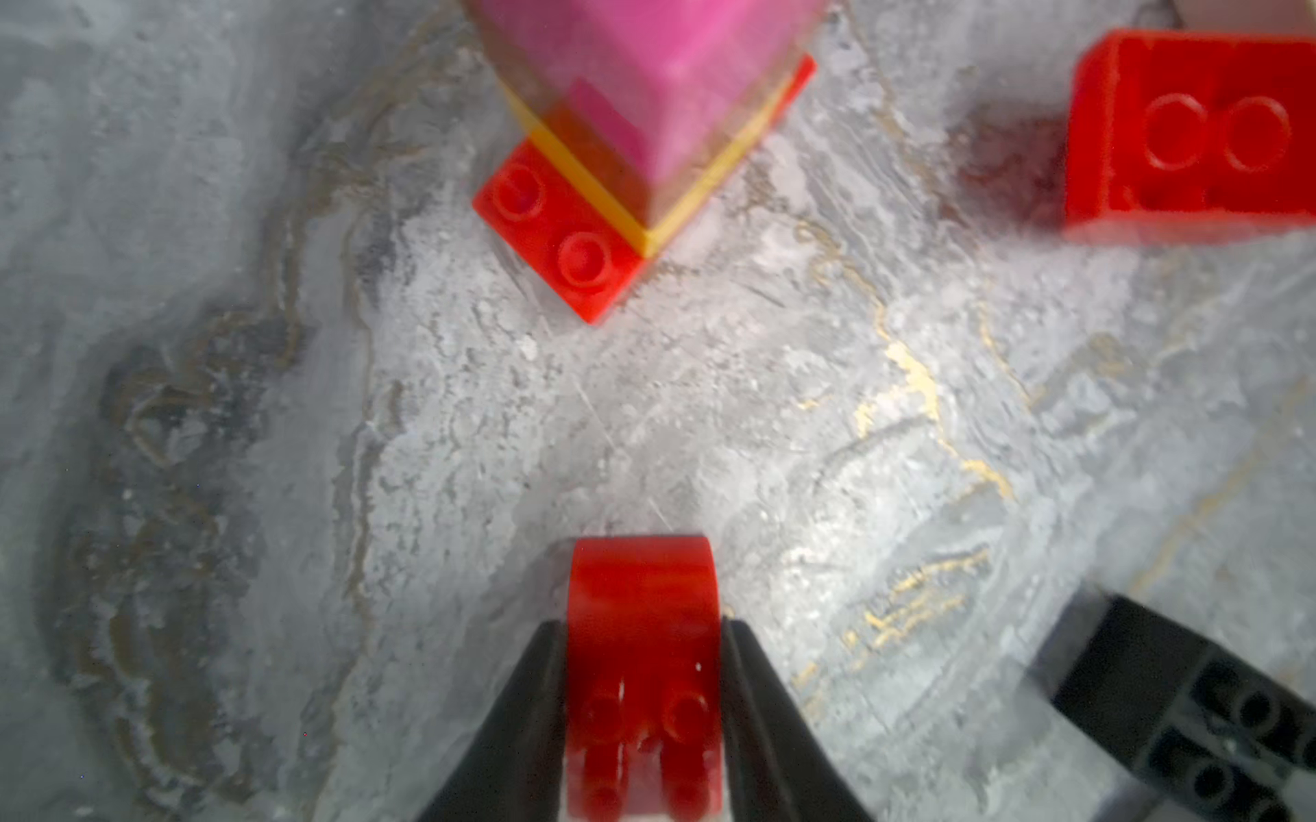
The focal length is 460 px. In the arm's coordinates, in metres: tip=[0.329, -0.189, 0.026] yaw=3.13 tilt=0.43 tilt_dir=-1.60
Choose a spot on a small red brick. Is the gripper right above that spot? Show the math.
Small red brick: at (646, 677)
Where the gripper would land: (647, 649)
Gap right in the image ~ -0.001 m
Gap up in the image ~ 0.001 m
Image right, in the arm's axes = (cos(yaw), sin(yaw)) = (cos(3.13), sin(3.13)) = (-1.000, 0.012)
Image up, in the arm's axes = (-sin(yaw), cos(yaw)) = (-0.012, -1.000)
Move = gap right * image right + gap up * image up = -0.001 * (-1.000, 0.012) + 0.001 * (-0.012, -1.000) = (0.001, -0.001) m
Goal = tip + move = (0.329, -0.189) + (0.001, -0.001) = (0.330, -0.190) m
Distance to move = sqrt(0.001**2 + (-0.001)**2) = 0.001 m
Lined up (within 0.02 m)? 0.001 < 0.02, so yes
